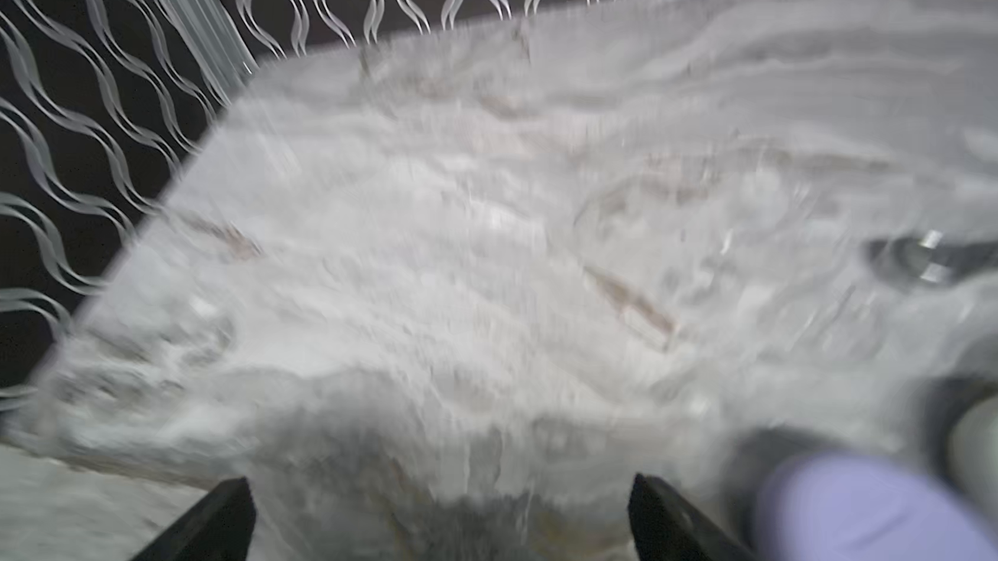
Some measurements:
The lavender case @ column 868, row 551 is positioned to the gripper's right.
